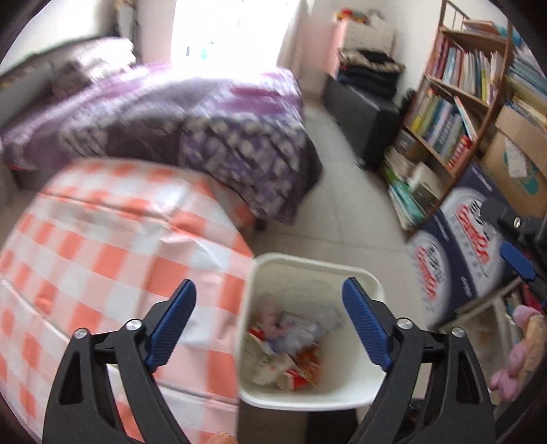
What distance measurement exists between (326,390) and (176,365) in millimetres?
324

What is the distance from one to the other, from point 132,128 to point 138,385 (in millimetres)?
584

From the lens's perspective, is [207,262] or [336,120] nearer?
[207,262]

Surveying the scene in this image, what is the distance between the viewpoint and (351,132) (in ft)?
3.893

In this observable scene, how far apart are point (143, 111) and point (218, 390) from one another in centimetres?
64.5

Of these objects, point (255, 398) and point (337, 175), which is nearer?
point (255, 398)

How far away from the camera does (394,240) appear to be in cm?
78.1

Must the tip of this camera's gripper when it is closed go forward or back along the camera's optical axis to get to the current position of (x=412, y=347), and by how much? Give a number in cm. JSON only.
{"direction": "back", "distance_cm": 7.6}

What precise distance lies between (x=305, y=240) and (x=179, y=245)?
19.00 inches

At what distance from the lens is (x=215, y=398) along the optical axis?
17.5 cm

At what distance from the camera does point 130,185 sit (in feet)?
1.219

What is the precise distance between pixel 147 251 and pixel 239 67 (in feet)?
4.647

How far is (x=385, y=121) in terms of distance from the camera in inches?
33.72

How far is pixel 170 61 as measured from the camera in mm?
1716

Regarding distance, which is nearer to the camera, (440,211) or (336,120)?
(440,211)

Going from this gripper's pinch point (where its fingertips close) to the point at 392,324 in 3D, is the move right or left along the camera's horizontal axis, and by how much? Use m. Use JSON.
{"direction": "right", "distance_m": 0.052}

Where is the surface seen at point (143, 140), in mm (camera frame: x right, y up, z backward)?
(-322, 219, -435)

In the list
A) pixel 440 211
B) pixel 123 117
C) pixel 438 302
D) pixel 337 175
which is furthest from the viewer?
pixel 337 175

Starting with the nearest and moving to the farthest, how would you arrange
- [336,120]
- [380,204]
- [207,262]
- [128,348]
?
1. [128,348]
2. [207,262]
3. [380,204]
4. [336,120]

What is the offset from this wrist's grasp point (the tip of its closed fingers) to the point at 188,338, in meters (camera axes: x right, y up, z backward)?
(-0.101, -0.105, -0.092)

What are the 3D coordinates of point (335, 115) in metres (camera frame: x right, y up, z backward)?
(0.556, 0.924, -1.529)

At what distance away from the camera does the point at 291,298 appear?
413 mm

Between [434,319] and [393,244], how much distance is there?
36.6 centimetres

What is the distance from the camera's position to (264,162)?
1.473ft

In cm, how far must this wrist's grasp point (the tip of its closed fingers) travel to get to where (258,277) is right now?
21.4

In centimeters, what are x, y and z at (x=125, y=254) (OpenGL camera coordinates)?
(-22.9, -4.6, -27.8)

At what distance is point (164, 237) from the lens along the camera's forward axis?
0.305m
